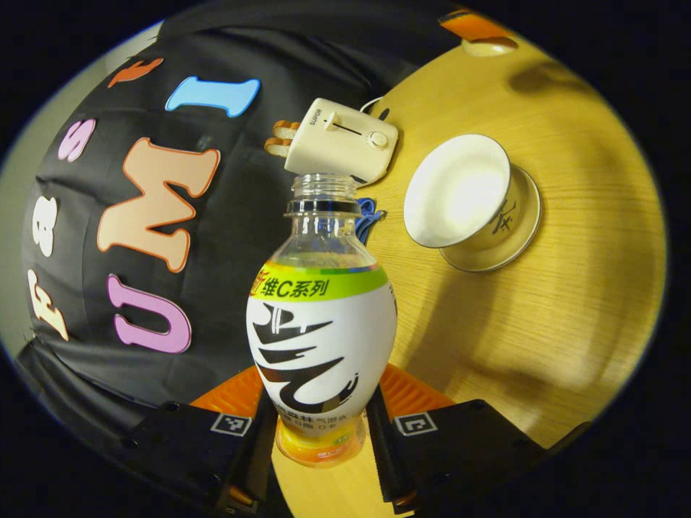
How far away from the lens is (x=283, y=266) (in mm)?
83

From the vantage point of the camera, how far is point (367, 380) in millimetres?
82

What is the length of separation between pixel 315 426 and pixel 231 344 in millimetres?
686

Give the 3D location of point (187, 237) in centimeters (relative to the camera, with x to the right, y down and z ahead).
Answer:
(-41.8, -6.7, 50.8)

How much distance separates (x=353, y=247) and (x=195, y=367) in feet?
2.706

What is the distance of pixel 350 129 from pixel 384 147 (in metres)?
0.064

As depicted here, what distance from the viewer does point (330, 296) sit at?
76 millimetres

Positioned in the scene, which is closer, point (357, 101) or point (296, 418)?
point (296, 418)

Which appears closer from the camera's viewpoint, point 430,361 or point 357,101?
point 430,361

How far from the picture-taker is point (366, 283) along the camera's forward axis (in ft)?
0.274

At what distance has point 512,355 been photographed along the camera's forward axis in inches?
4.14

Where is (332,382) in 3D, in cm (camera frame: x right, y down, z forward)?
(-0.4, 5.2, 7.4)

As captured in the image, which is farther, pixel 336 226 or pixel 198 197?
pixel 198 197

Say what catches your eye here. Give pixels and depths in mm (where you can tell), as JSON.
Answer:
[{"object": "teacup", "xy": [458, 191], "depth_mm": 154}, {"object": "uncapped water bottle", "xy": [321, 324]}]

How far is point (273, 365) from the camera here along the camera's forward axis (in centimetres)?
7.5

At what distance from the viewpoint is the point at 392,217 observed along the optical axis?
0.314 metres

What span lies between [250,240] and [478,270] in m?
0.568

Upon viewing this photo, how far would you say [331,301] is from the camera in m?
0.075
